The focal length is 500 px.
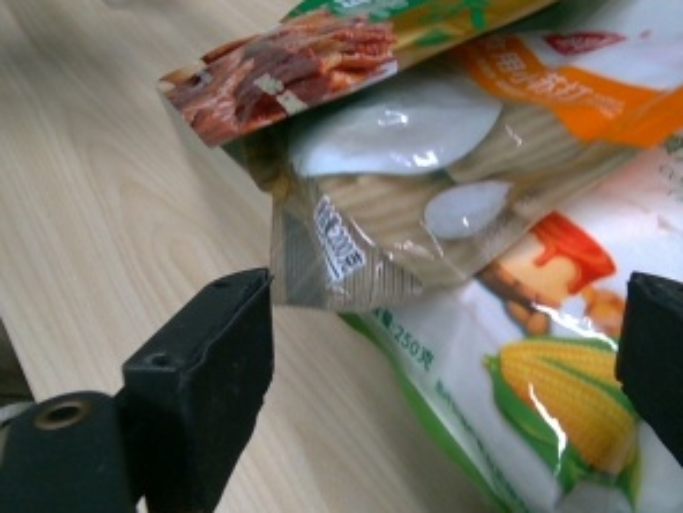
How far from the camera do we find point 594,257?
12.7 centimetres

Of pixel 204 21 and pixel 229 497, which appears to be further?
pixel 204 21

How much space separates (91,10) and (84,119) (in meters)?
0.12

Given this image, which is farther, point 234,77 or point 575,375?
point 234,77

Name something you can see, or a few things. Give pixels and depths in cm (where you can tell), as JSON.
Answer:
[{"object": "green-and-red packet", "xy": [301, 54], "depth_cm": 22.4}, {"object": "clear-and-orange packet", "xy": [451, 158]}]

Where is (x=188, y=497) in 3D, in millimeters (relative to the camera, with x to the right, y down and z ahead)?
(-20, 32, 69)

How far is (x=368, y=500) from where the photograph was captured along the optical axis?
0.15 metres

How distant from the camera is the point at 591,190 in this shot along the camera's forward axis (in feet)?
0.48

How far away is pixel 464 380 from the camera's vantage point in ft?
0.42

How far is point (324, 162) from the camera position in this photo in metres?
0.17

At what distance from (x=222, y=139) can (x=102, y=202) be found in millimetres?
87

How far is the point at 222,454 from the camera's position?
75 millimetres

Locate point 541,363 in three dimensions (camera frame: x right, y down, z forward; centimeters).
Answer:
(4.7, 2.5, 11.4)

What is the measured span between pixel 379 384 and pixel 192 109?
14.9 cm

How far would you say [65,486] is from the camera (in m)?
0.05

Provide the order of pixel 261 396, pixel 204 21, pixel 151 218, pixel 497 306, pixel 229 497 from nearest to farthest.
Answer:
pixel 261 396, pixel 497 306, pixel 229 497, pixel 151 218, pixel 204 21

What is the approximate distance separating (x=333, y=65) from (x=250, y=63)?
2.07 inches

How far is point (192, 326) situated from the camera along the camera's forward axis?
0.08 meters
